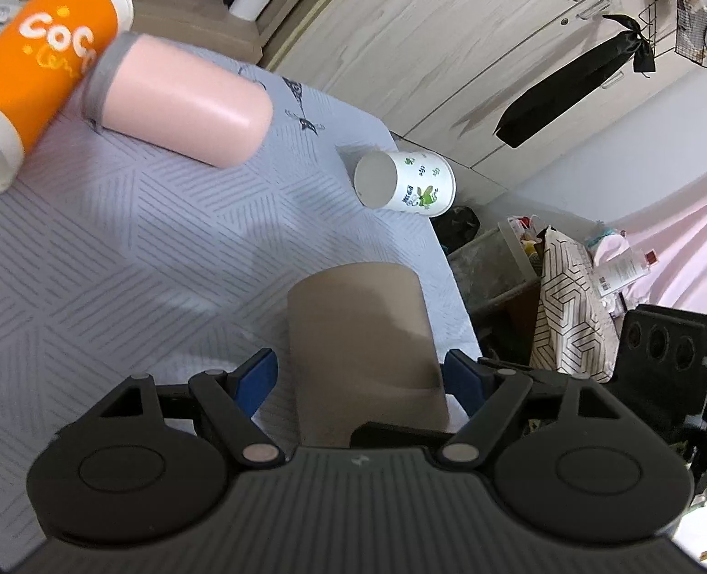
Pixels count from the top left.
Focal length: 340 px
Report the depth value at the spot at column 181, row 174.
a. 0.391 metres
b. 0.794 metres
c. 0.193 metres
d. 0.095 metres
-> c
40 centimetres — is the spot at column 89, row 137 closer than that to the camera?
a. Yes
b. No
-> a
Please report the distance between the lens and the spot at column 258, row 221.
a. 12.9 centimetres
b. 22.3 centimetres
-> b
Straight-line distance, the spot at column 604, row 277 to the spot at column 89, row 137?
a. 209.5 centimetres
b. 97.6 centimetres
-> b
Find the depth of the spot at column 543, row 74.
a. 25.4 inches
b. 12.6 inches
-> a
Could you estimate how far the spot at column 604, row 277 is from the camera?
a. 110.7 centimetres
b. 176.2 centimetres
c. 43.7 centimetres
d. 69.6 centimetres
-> d
